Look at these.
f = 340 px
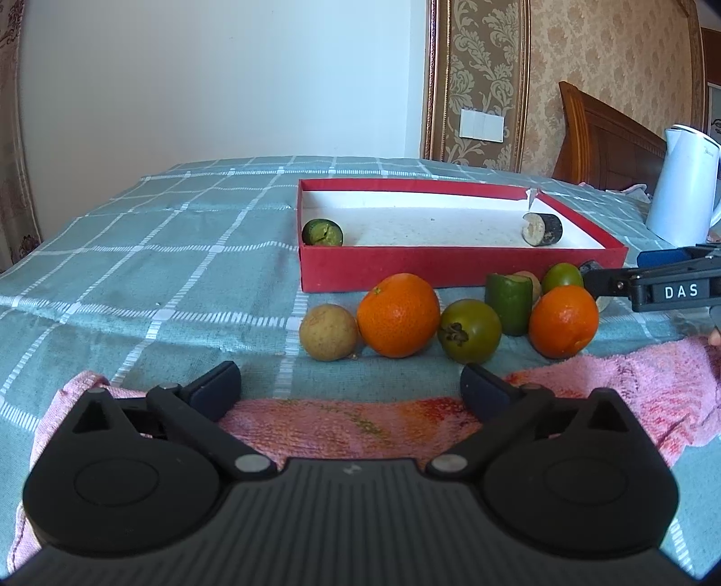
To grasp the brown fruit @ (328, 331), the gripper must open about 29 mm.
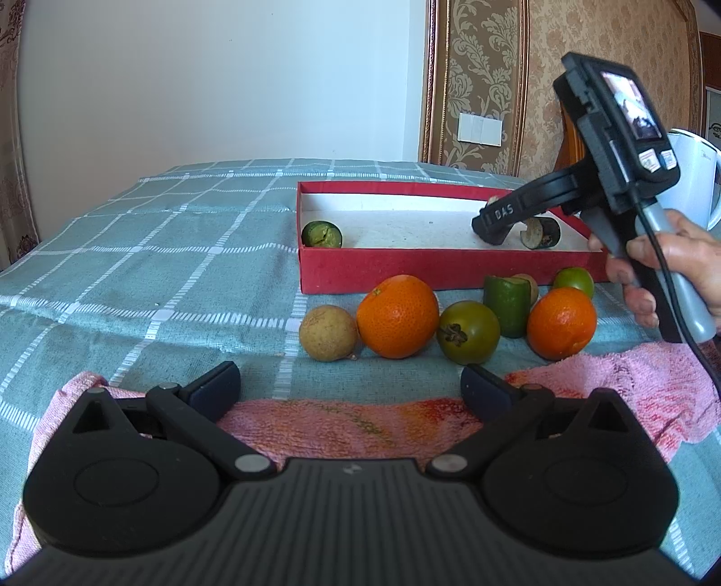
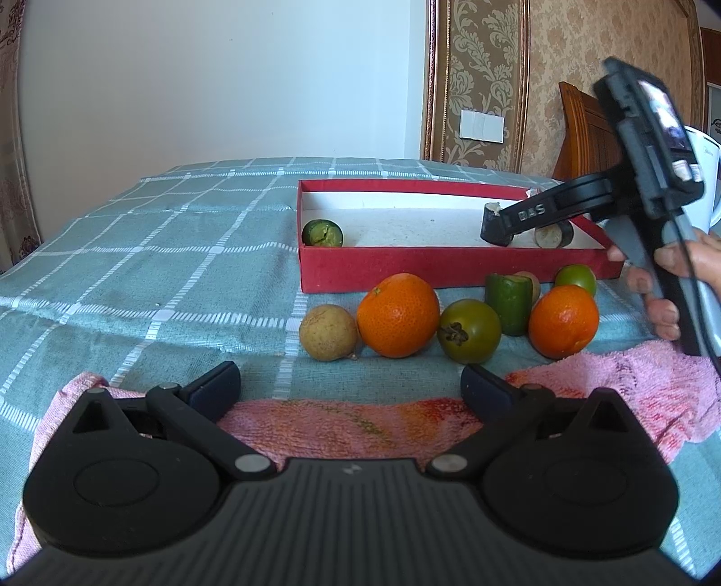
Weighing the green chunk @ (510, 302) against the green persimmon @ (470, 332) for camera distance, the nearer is the green persimmon.
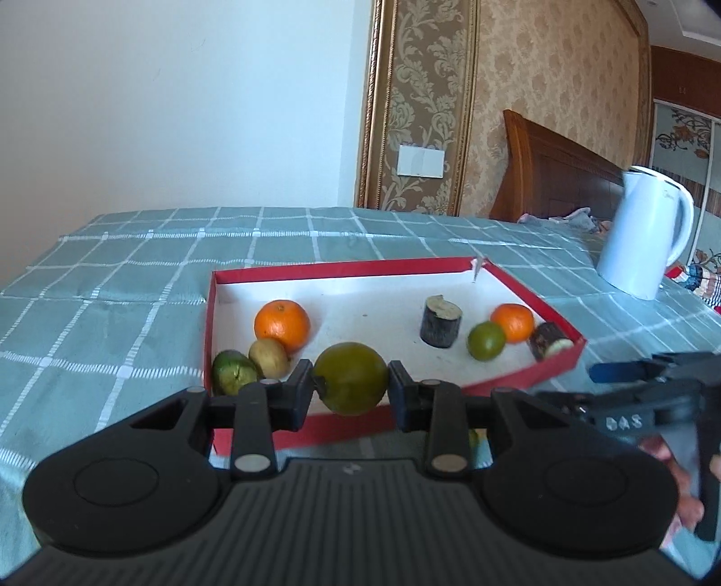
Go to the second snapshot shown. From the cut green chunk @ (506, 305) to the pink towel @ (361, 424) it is 117 mm.
